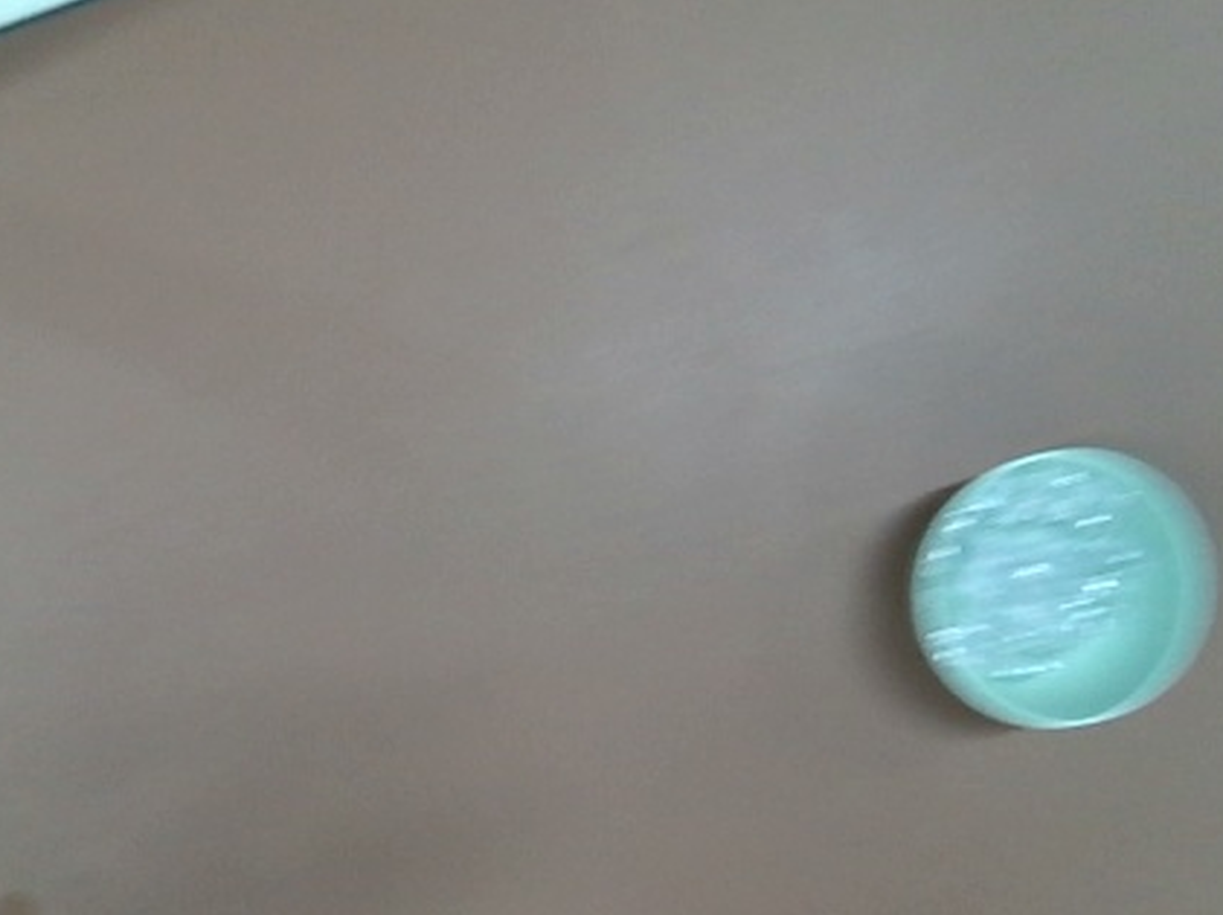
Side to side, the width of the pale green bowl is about 14.5 cm.
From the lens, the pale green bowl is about 56.0 cm away.
